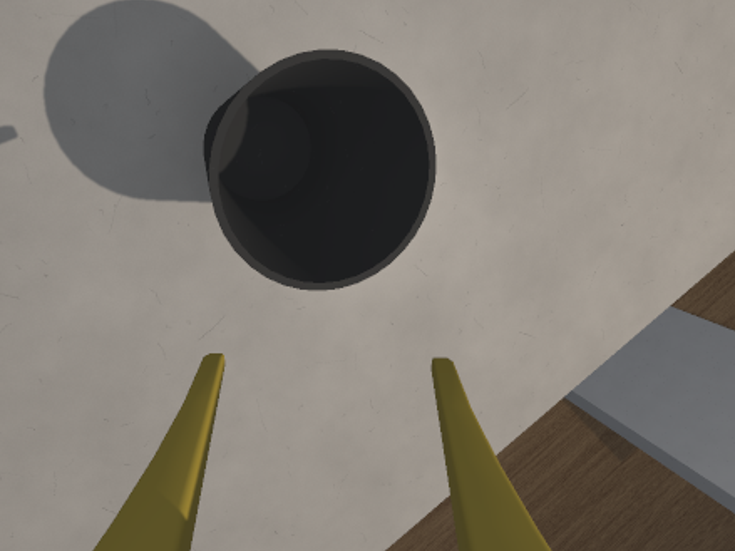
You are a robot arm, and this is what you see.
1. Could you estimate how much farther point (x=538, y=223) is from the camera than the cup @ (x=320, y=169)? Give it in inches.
3.6 in
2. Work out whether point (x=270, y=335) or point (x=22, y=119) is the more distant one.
point (x=270, y=335)
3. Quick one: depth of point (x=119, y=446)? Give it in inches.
12.0 in
